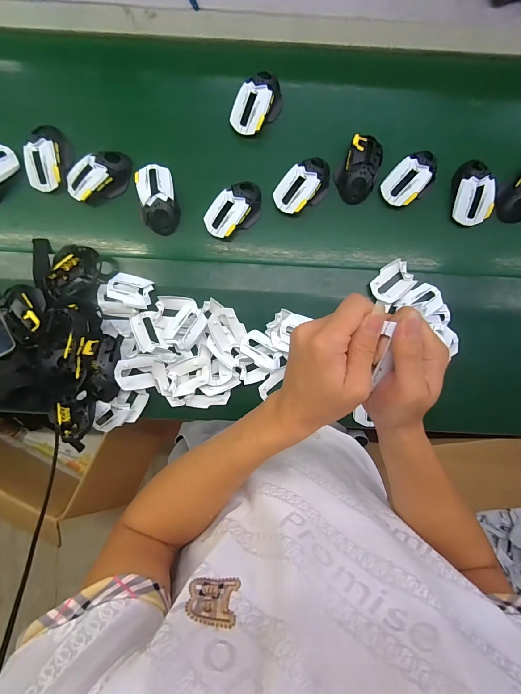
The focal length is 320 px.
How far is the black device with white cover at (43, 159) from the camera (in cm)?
57.2
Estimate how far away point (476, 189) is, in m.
0.58
